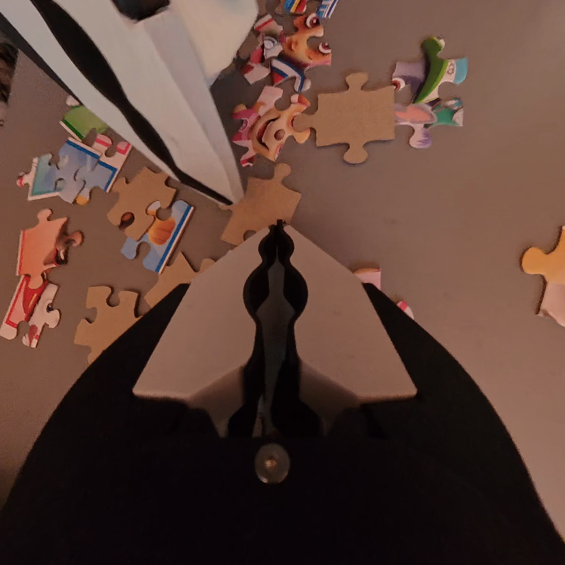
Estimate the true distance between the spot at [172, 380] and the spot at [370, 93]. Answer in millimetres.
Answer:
164 mm
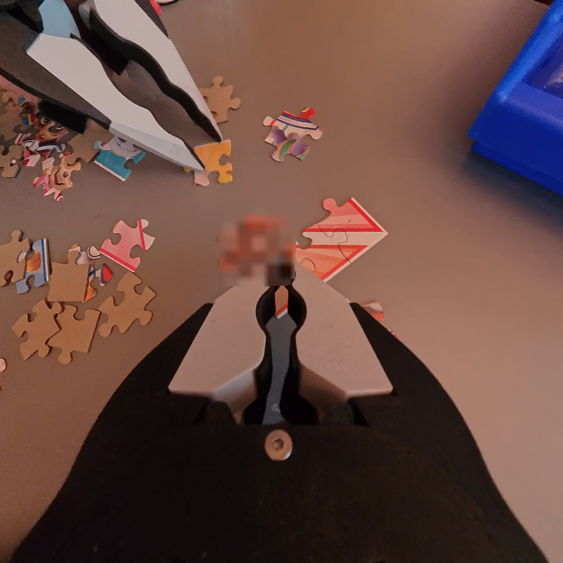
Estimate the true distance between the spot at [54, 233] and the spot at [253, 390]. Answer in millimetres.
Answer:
254 mm
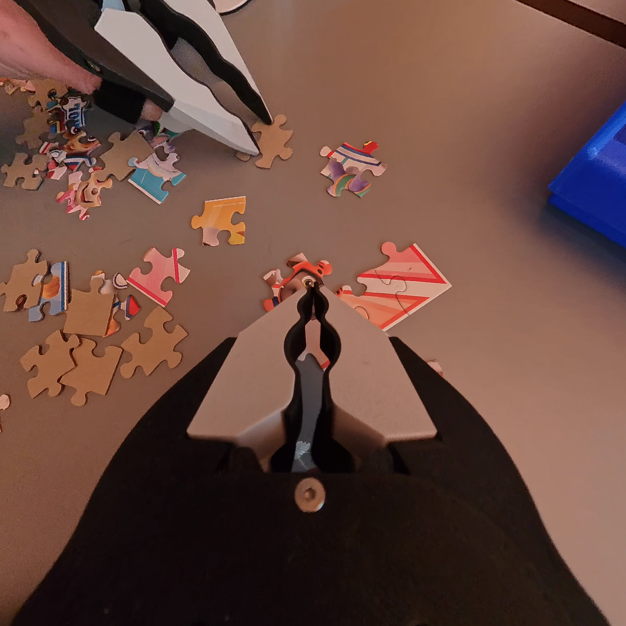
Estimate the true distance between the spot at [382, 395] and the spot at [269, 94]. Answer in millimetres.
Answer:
264 mm
